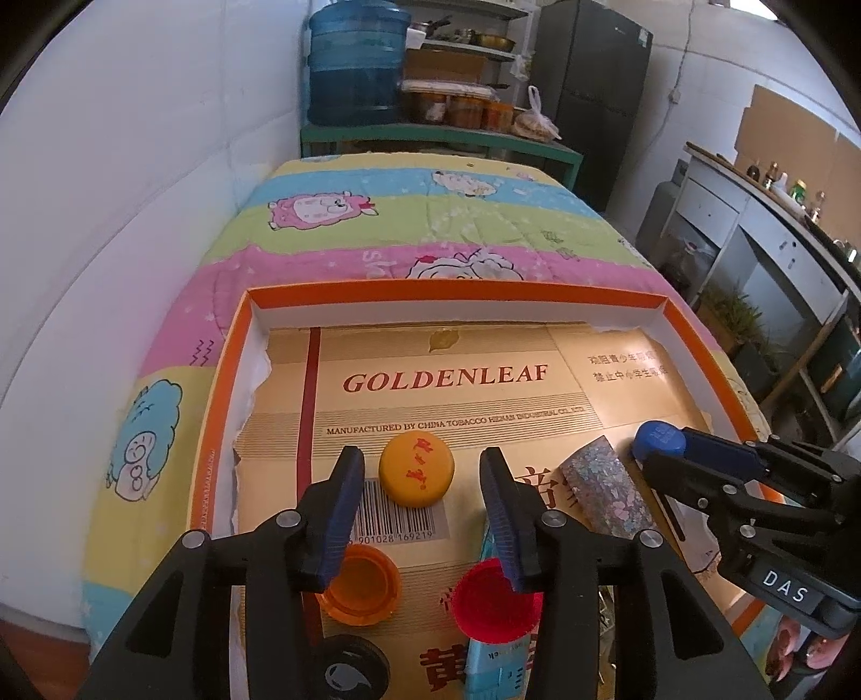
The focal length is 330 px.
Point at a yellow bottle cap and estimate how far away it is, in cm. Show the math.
Location: (415, 471)
Edge pixels: (416, 429), (416, 508)
Span in pixels = 508 - 429 = 79 px
True span ≈ 3.1 cm
Distance from the camera = focal length · true span / span in pixels = 330 · 3.1 / 79 = 12.9 cm
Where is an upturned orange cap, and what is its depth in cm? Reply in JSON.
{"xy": [359, 589], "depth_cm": 9.6}
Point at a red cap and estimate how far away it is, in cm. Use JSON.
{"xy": [495, 598], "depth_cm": 8.6}
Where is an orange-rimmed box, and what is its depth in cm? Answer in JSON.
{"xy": [446, 287], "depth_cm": 18.4}
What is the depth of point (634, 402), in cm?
17.6
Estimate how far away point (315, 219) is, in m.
0.294
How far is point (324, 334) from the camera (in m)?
0.186
